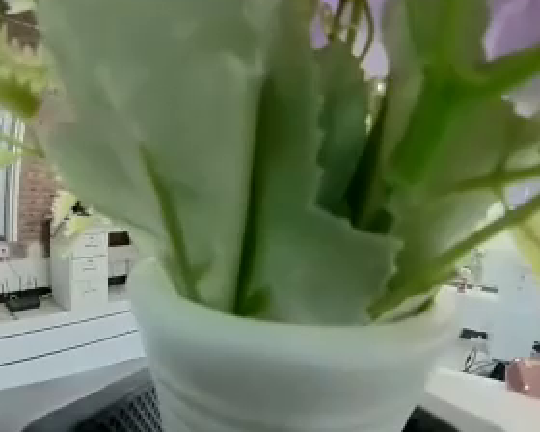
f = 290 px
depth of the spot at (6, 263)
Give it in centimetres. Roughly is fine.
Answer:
It's 193 cm away.
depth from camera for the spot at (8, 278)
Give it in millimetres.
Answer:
The spot at (8, 278) sits about 1940 mm away.
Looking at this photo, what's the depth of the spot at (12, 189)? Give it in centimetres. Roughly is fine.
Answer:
Close to 128 cm.
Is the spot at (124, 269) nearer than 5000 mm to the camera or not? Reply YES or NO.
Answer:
YES
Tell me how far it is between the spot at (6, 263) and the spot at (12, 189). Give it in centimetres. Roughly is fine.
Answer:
approx 117 cm
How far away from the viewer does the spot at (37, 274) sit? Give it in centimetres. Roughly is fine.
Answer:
Estimated at 215 cm.
